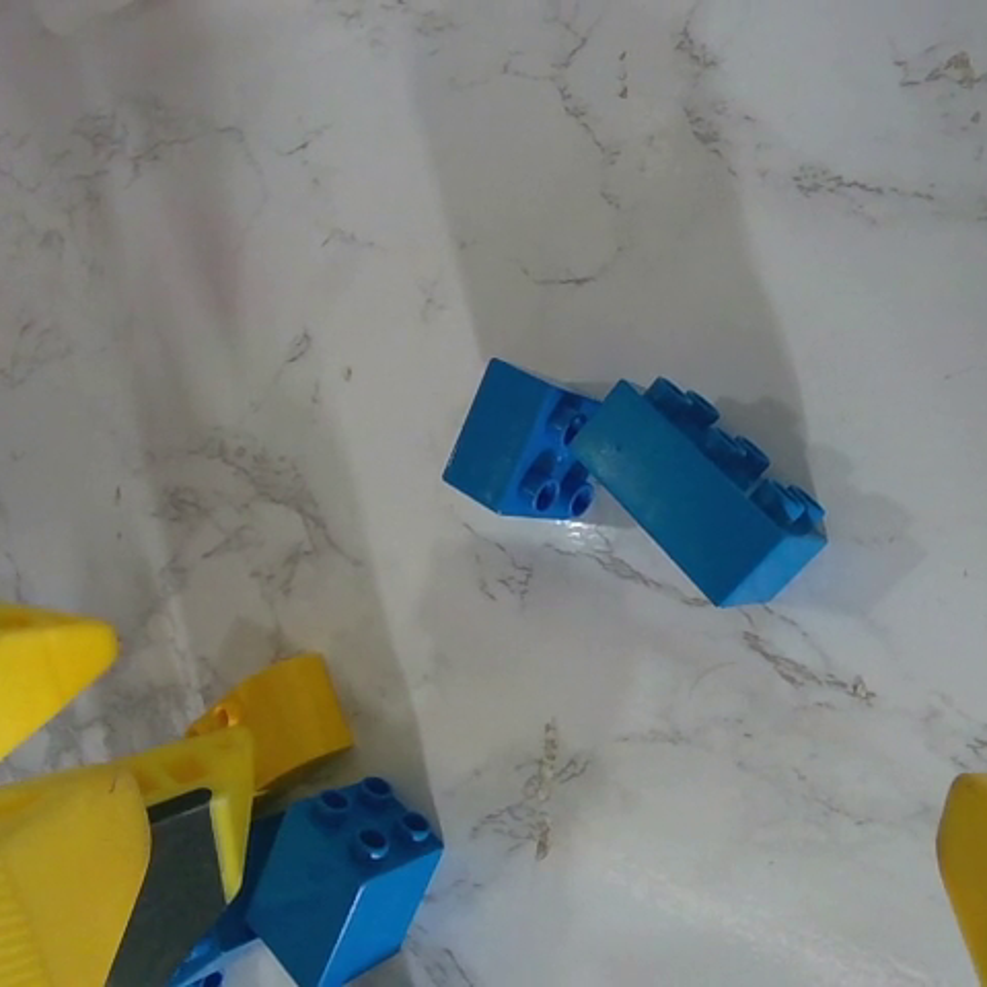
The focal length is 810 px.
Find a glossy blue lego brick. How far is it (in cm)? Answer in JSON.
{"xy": [741, 533], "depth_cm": 15.1}
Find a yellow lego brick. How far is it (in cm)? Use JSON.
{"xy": [288, 708], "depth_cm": 24.3}
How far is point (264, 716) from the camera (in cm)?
24.2
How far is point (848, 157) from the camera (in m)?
0.176
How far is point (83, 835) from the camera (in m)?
0.082
